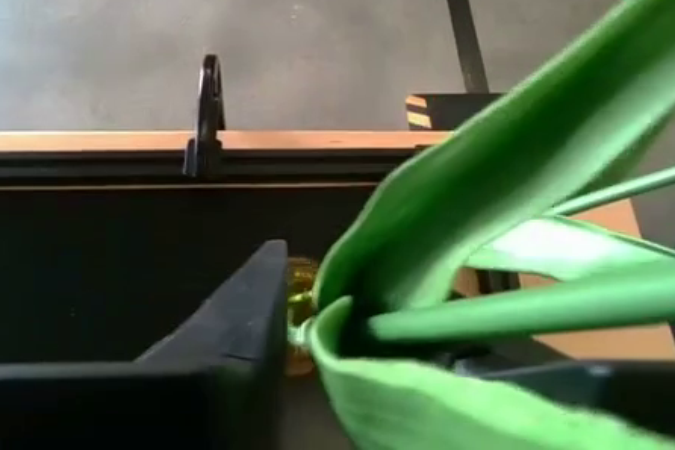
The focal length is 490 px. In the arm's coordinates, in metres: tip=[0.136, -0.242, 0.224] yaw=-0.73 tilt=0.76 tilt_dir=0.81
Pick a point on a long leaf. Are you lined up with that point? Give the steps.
Long leaf: pixel (528, 152)
Where the gripper would land if lowered vertically: (331, 261)
Gap right in the image ≈ 0.026 m
Gap up in the image ≈ 0.007 m
Image right, in the arm's axes = (cos(yaw), sin(yaw)) = (cos(-0.73), sin(-0.73)) = (0.745, -0.667)
Image up, in the arm's axes = (-sin(yaw), cos(yaw)) = (0.667, 0.745)
Move = gap right * image right + gap up * image up = 0.026 * (0.745, -0.667) + 0.007 * (0.667, 0.745) = (0.024, -0.012) m
Target = tip + move = (0.136, -0.242) + (0.024, -0.012) = (0.160, -0.254) m
Distance to move = sqrt(0.024^2 + (-0.012)^2) = 0.027 m
Lined up (within 0.02 m)? 0.027 >= 0.02, so no
